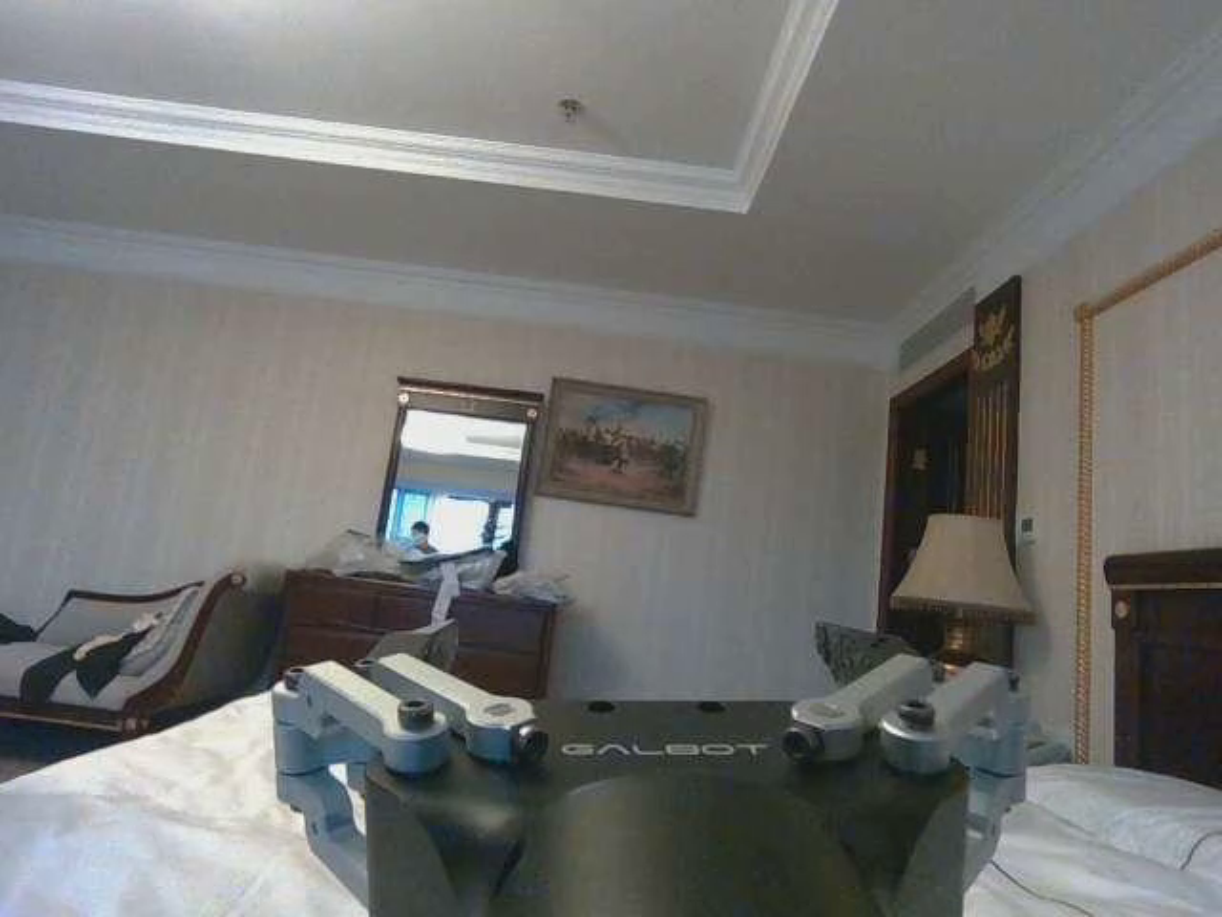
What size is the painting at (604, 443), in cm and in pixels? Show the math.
Actual size ≈ 80.0 cm
Edge pixels: (546, 435), (701, 458)
Apparent size = √((701 - 546)² + (458 - 435)²) = 157 px
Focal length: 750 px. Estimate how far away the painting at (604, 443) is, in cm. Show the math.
Depth = focal length × actual size / apparent size = 750 × 80.0 / 157 = 382.2 cm
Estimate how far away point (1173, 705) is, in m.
1.737
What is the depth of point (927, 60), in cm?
210.4
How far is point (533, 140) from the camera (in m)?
2.913
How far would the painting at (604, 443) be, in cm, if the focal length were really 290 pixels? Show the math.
Depth = focal length × actual size / apparent size = 290 × 80.0 / 157 = 147.8 cm
